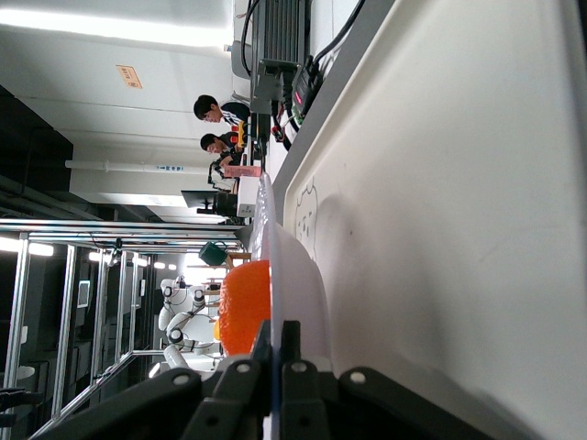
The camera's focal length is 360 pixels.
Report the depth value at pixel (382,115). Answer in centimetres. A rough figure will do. About 19 cm.
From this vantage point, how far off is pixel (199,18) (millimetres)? About 2927 mm.
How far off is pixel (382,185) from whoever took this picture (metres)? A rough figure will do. About 0.18 m.
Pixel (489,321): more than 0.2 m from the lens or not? No.
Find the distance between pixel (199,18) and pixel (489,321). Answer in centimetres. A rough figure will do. About 341 cm.
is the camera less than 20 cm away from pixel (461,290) Yes.
